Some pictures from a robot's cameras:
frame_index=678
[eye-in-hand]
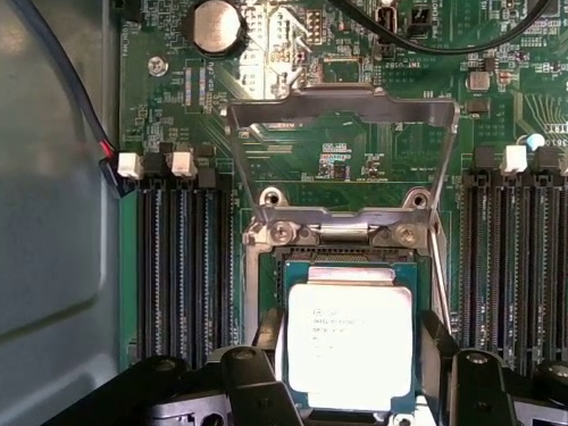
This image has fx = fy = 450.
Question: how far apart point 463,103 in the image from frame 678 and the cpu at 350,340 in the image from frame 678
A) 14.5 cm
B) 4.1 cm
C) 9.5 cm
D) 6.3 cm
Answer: C

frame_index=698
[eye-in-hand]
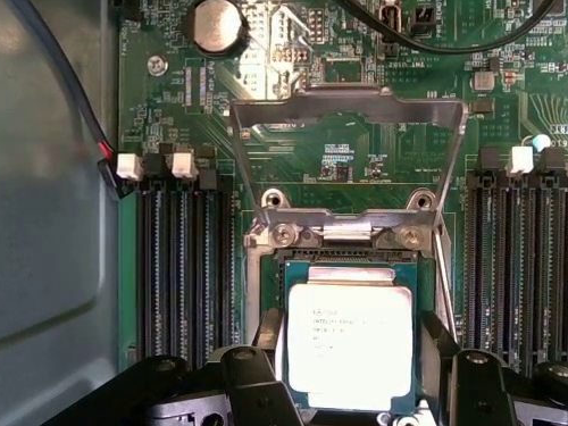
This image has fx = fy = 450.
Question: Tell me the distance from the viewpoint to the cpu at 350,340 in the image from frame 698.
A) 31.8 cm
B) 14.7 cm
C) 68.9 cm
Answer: B

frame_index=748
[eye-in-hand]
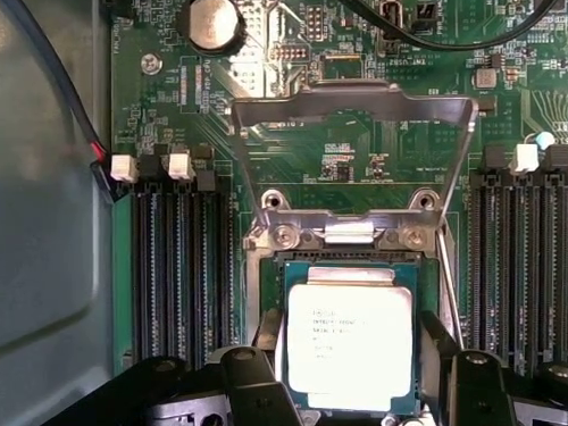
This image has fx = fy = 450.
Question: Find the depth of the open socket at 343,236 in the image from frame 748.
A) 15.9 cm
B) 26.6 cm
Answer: A

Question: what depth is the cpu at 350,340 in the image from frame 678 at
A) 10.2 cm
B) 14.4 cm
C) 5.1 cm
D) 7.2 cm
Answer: B

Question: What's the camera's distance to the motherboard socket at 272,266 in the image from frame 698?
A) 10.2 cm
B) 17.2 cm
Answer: B

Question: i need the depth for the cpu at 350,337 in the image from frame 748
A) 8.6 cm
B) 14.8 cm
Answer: B

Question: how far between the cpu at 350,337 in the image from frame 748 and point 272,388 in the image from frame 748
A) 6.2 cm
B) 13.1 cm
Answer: A

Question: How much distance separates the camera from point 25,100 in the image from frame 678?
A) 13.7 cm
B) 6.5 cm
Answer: A

